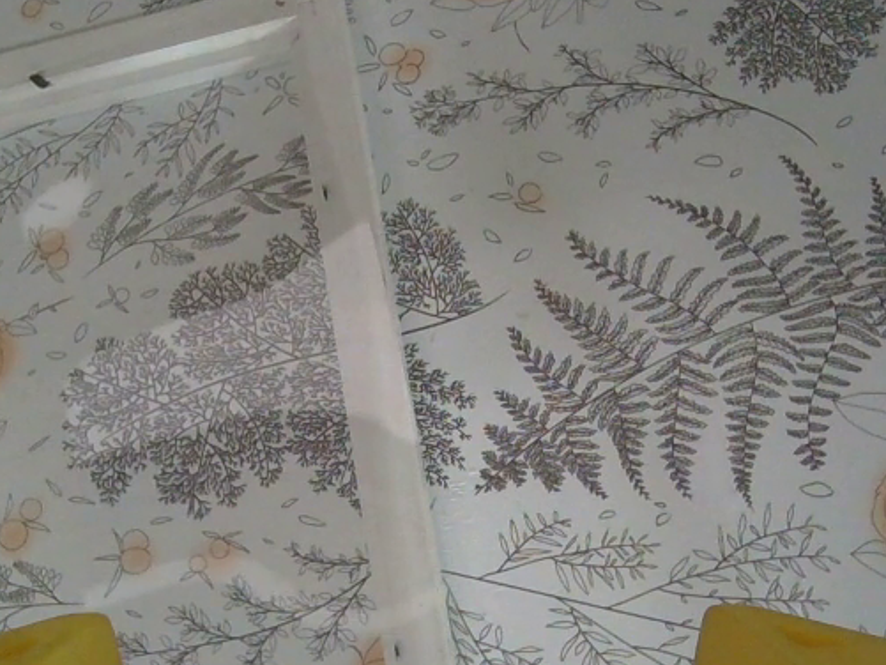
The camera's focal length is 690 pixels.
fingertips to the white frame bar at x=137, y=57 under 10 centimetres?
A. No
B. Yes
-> A
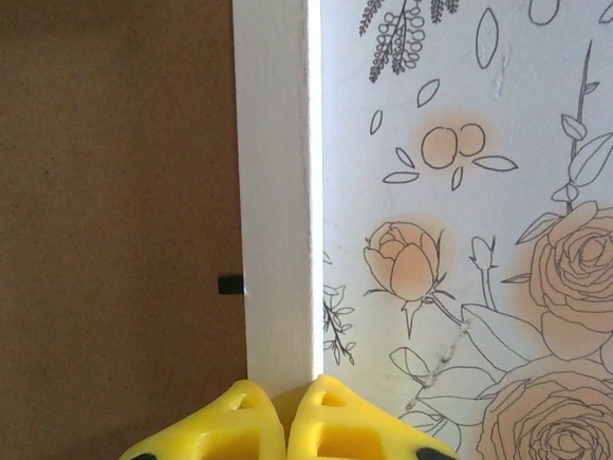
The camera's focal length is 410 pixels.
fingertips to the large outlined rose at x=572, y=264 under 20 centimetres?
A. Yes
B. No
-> A
